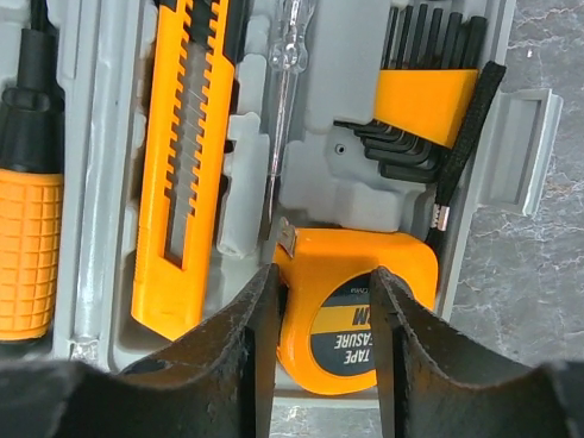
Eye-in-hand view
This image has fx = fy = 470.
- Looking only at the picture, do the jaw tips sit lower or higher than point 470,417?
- The jaw tips are higher in the picture.
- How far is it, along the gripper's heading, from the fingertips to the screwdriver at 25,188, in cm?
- Looks like 1.4 cm.
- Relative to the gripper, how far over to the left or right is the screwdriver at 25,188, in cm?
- From here, 8.8 cm to the left.
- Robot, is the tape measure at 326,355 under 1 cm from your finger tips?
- no
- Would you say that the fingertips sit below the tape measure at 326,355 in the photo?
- No.
